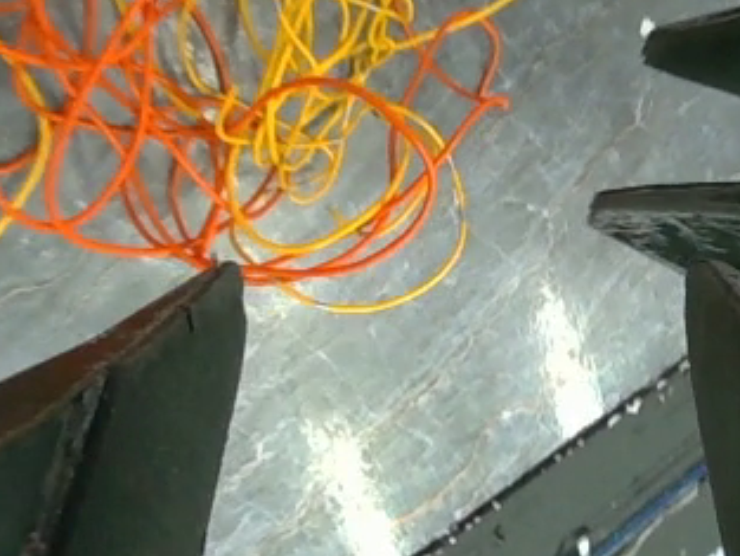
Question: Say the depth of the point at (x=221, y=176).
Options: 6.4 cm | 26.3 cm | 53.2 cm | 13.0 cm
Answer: 26.3 cm

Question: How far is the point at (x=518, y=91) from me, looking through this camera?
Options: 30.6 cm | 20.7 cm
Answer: 30.6 cm

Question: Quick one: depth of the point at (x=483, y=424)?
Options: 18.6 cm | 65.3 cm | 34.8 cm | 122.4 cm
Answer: 34.8 cm

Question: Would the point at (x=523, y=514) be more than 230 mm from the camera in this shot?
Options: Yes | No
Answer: Yes

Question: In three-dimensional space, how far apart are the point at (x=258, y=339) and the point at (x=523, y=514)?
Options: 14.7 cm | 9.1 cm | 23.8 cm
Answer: 14.7 cm

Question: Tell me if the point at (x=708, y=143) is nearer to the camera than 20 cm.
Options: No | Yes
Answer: No

